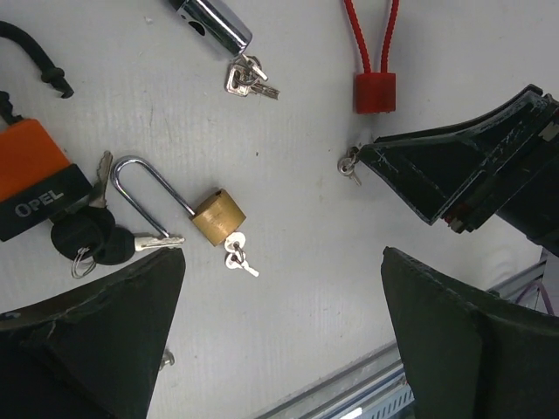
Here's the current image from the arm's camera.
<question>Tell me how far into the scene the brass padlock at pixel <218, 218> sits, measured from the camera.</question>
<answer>223 mm</answer>
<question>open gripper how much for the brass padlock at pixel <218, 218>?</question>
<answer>29 mm</answer>
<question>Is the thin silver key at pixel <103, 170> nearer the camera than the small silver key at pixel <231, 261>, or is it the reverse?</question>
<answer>The thin silver key</answer>
